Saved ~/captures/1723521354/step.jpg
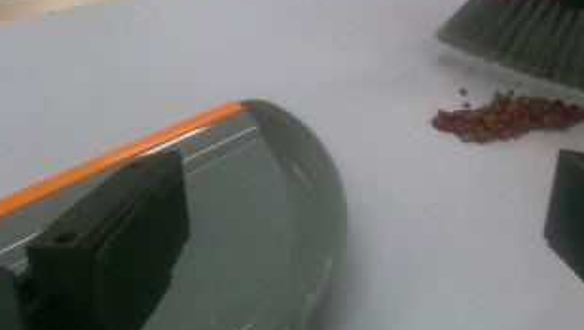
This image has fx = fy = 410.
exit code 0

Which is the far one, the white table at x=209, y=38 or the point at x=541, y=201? The white table at x=209, y=38.
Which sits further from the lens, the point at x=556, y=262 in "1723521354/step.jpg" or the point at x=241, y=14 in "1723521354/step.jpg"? The point at x=241, y=14 in "1723521354/step.jpg".
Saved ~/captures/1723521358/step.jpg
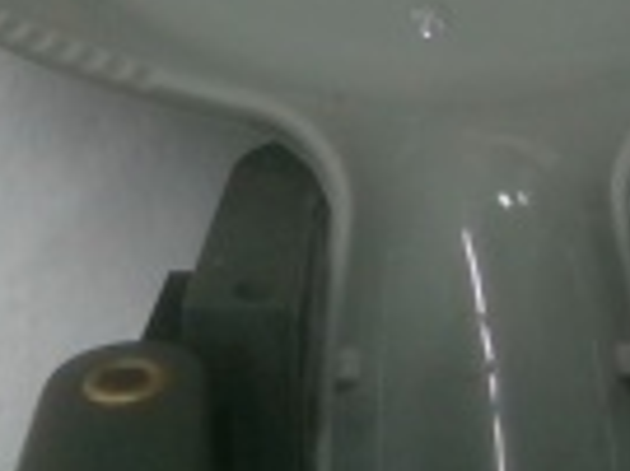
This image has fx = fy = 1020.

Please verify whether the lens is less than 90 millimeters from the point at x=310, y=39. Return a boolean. False
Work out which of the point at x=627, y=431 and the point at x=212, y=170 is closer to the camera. The point at x=627, y=431.
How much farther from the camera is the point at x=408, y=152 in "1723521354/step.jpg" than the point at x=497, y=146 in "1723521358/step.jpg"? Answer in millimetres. 153 millimeters.
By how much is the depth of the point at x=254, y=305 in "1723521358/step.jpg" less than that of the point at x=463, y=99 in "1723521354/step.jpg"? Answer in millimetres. 208 millimeters.
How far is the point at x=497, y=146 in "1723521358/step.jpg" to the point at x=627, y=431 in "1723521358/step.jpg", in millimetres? 28 millimeters.
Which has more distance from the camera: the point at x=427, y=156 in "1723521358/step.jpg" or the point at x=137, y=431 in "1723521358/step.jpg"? The point at x=427, y=156 in "1723521358/step.jpg".
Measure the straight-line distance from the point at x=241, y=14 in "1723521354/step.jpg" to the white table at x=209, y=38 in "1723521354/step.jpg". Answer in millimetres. 49 millimeters.
